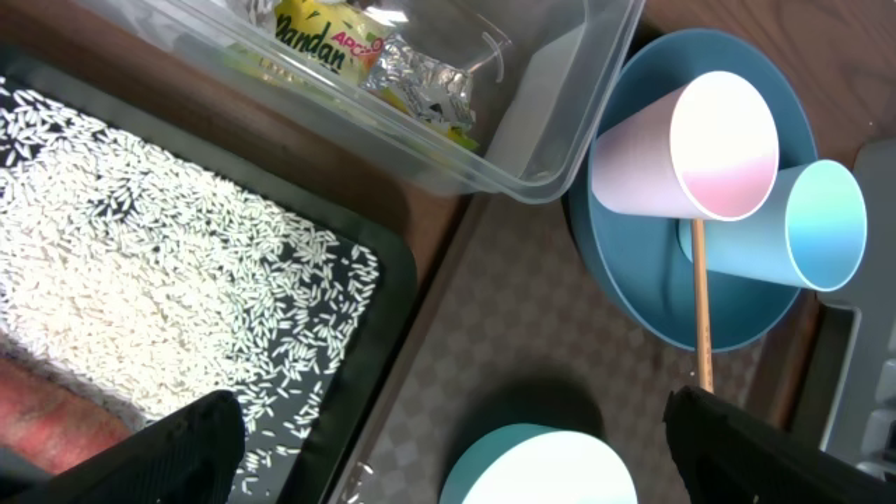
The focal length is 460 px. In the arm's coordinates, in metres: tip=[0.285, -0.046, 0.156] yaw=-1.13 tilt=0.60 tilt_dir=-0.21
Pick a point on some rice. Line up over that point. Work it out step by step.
Rice: pixel (142, 252)
Where the gripper would land: (334, 317)
Offset right in the picture ≈ -0.089 m
Offset up in the picture ≈ 0.034 m
Picture right, in the arm's axes = (cos(yaw), sin(yaw)) = (cos(-1.13), sin(-1.13)) = (0.427, -0.904)
Picture up, in the arm's axes = (-sin(yaw), cos(yaw)) = (0.904, 0.427)
Move = offset right * picture right + offset up * picture up = -0.089 * (0.427, -0.904) + 0.034 * (0.904, 0.427) = (-0.007, 0.095) m
Goal = tip + move = (0.285, -0.046) + (-0.007, 0.095) = (0.278, 0.049) m
Distance to move = sqrt((-0.007)^2 + 0.095^2) = 0.095 m
Lined up before the move (within 0.02 m)? 0.095 >= 0.02, so no
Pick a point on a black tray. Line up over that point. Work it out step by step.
Black tray: pixel (367, 336)
Where the gripper would land: (334, 317)
Offset right in the picture ≈ 0.018 m
Offset up in the picture ≈ -0.011 m
Picture right, in the arm's axes = (cos(yaw), sin(yaw)) = (cos(-1.13), sin(-1.13)) = (0.427, -0.904)
Picture up, in the arm's axes = (-sin(yaw), cos(yaw)) = (0.904, 0.427)
Move = offset right * picture right + offset up * picture up = 0.018 * (0.427, -0.904) + (-0.011) * (0.904, 0.427) = (-0.002, -0.021) m
Goal = tip + move = (0.285, -0.046) + (-0.002, -0.021) = (0.283, -0.067) m
Distance to move = sqrt((-0.002)^2 + (-0.021)^2) = 0.021 m
Lined up before the move (within 0.02 m)? 0.021 >= 0.02, so no
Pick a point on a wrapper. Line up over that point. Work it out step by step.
Wrapper: pixel (329, 49)
Where the gripper would land: (334, 317)
Offset right in the picture ≈ -0.005 m
Offset up in the picture ≈ 0.141 m
Picture right, in the arm's axes = (cos(yaw), sin(yaw)) = (cos(-1.13), sin(-1.13)) = (0.427, -0.904)
Picture up, in the arm's axes = (-sin(yaw), cos(yaw)) = (0.904, 0.427)
Move = offset right * picture right + offset up * picture up = -0.005 * (0.427, -0.904) + 0.141 * (0.904, 0.427) = (0.125, 0.065) m
Goal = tip + move = (0.285, -0.046) + (0.125, 0.065) = (0.410, 0.019) m
Distance to move = sqrt(0.125^2 + 0.065^2) = 0.141 m
Lined up before the move (within 0.02 m)? 0.141 >= 0.02, so no
